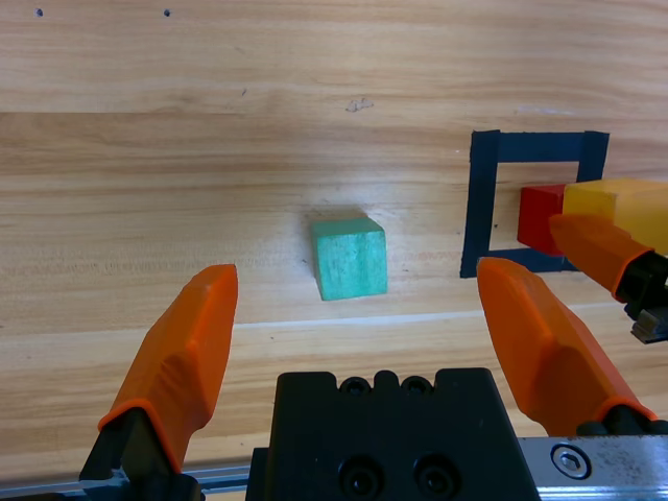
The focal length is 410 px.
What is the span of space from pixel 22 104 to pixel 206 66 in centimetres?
10.7

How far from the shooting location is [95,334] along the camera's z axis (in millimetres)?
275

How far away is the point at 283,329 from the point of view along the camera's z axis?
0.293m

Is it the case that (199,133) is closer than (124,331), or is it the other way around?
(199,133)

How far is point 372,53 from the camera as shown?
25.2 cm

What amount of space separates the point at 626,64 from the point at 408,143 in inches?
6.26

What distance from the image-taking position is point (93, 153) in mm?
245

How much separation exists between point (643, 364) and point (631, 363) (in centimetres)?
1.2

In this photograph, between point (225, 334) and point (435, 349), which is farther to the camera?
point (435, 349)

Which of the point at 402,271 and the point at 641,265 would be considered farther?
the point at 402,271

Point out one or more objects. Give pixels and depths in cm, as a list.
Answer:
- green cube (350, 258): 24.3 cm

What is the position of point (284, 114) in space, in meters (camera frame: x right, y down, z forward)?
(-0.030, -0.087, 0.254)

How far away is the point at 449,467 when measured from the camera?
6.3 cm

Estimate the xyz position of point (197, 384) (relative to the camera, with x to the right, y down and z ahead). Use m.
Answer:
(-0.033, 0.032, 0.100)

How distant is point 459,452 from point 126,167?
251mm

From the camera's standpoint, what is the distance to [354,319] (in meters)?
0.298

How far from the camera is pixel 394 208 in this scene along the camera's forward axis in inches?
11.03

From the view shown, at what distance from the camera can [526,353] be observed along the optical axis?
104 millimetres
